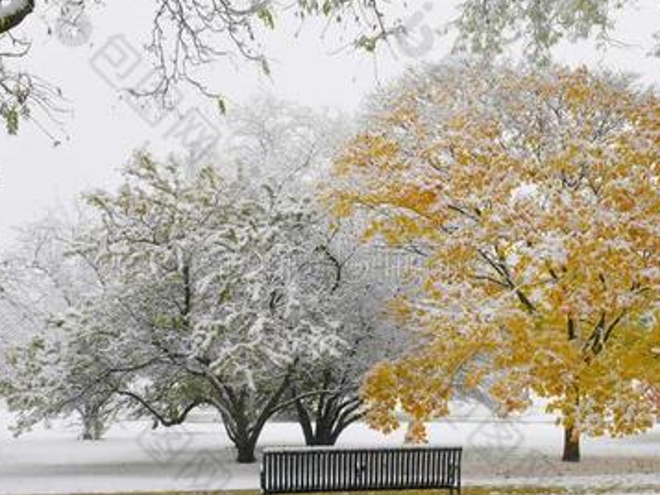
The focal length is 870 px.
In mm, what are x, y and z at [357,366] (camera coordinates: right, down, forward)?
(605, 2620, 19139)

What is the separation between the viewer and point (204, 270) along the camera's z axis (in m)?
18.7

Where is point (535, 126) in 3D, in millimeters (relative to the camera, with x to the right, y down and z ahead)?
(4383, -2591, 18720)

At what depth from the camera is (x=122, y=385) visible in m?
18.8

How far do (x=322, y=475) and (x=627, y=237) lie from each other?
6.84 metres

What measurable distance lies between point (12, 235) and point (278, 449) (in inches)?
1374

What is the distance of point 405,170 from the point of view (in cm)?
1583

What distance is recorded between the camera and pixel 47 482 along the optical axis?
15495mm

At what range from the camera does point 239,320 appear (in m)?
17.5

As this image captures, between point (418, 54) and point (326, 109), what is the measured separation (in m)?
23.0

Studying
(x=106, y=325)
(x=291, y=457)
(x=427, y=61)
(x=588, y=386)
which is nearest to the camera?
(x=291, y=457)

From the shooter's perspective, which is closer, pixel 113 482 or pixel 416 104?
pixel 113 482

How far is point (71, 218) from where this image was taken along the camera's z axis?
4098 cm

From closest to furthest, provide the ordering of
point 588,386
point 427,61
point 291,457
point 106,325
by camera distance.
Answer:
1. point 291,457
2. point 588,386
3. point 106,325
4. point 427,61

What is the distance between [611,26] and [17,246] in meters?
34.7

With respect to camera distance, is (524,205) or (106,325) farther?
(106,325)

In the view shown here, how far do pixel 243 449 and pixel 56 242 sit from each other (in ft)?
72.0

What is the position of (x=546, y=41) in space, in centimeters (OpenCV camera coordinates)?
(239, -228, 968)

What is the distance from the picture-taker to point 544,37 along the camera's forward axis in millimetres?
9602

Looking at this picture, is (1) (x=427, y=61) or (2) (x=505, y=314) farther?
(1) (x=427, y=61)

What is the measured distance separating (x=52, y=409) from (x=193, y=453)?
4836 millimetres

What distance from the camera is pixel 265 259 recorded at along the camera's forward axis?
57.3 feet

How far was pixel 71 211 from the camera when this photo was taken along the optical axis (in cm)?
4182
